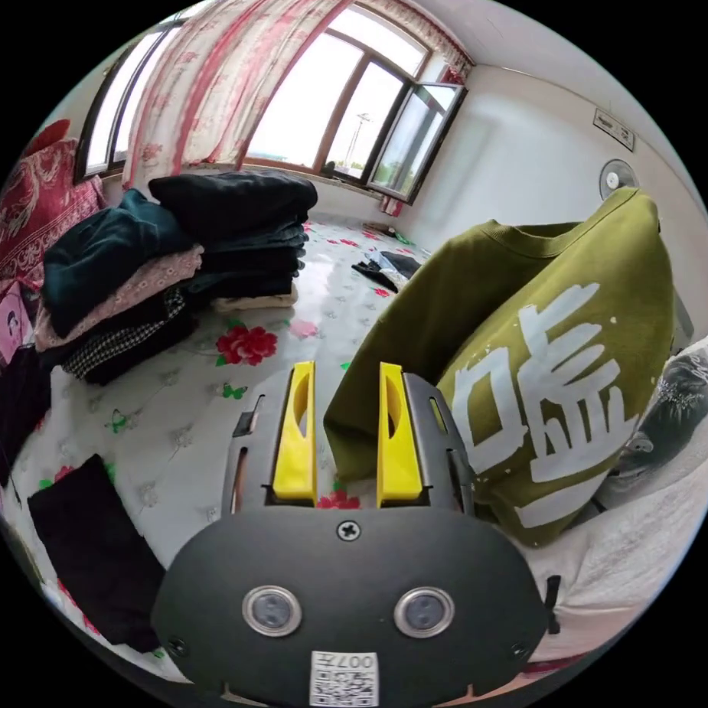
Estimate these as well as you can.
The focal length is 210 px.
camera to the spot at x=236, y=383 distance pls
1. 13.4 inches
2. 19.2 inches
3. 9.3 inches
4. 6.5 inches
2. 19.2 inches
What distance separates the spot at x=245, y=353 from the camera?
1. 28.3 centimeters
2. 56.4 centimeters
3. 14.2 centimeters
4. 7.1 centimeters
2. 56.4 centimeters
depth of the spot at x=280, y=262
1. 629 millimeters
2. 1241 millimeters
1. 629 millimeters
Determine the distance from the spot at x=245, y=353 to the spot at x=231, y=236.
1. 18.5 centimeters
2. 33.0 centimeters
2. 33.0 centimeters
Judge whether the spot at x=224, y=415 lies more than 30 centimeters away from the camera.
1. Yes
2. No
1. Yes
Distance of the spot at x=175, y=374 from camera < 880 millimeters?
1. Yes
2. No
1. Yes
